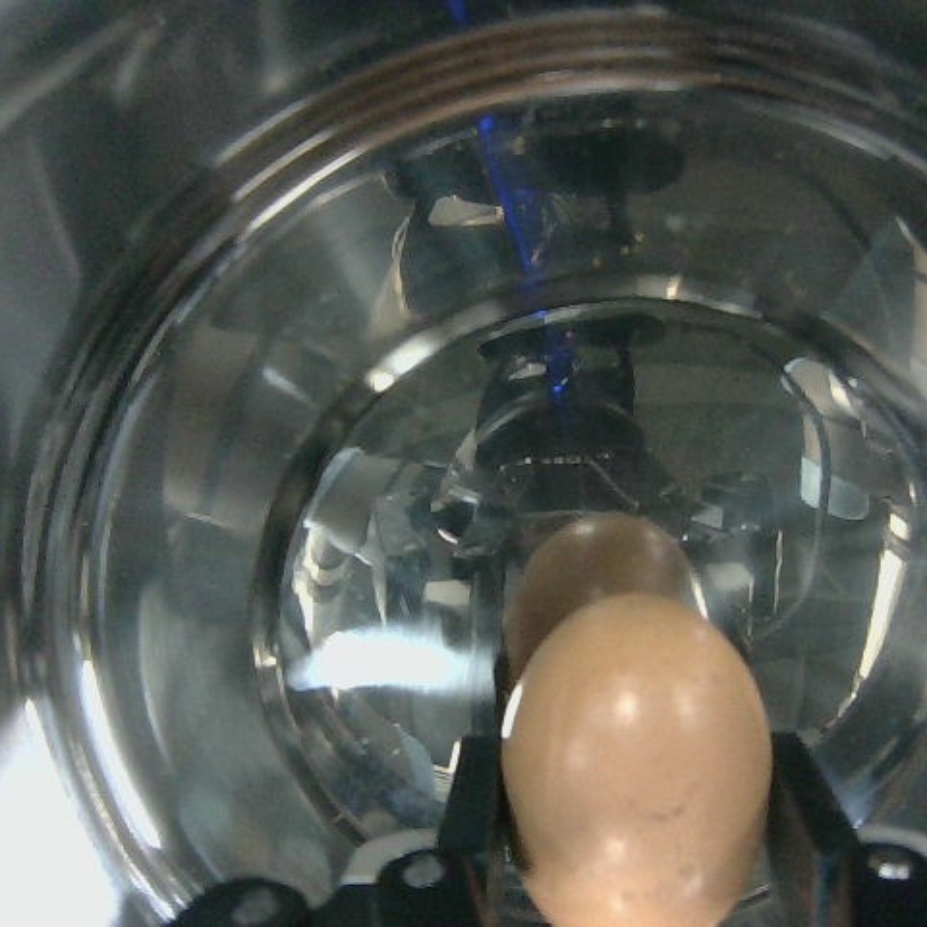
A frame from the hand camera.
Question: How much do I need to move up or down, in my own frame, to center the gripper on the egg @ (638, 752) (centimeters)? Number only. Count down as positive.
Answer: -2.7

